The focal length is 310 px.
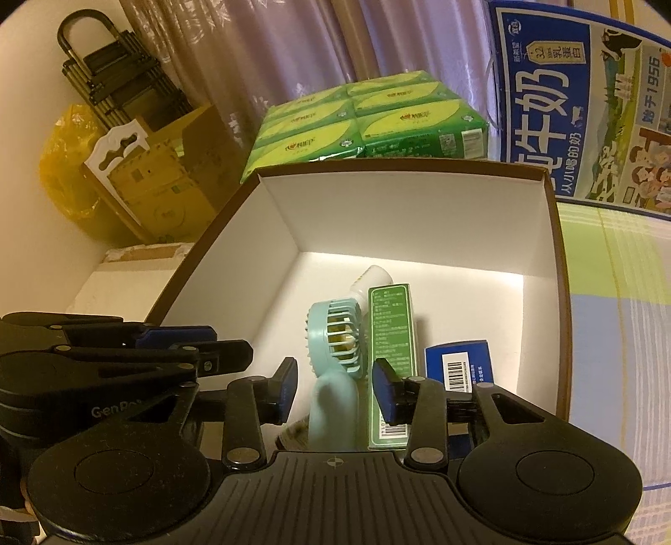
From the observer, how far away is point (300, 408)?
244mm

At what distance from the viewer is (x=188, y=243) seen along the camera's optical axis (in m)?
0.965

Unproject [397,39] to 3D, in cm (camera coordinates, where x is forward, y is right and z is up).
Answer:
(87.8, 23.7, 93.6)

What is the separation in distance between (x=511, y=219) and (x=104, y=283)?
1.385m

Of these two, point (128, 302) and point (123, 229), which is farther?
point (123, 229)

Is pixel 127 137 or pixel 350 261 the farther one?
pixel 127 137

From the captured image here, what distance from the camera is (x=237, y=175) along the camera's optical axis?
101.6 cm

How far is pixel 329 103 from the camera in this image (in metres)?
0.375

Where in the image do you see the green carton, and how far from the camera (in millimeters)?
(392, 336), 199 millimeters

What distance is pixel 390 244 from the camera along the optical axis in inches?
11.36

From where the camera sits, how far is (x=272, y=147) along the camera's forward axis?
0.332 meters

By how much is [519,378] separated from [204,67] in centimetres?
166.8

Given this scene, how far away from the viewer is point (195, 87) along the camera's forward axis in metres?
1.256

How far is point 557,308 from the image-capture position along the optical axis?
0.415 feet

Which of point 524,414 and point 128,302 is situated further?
point 128,302

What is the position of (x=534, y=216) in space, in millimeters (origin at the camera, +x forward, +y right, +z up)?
(194, 149, 55)

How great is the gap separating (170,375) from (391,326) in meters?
0.141

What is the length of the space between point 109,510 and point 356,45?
1.278m
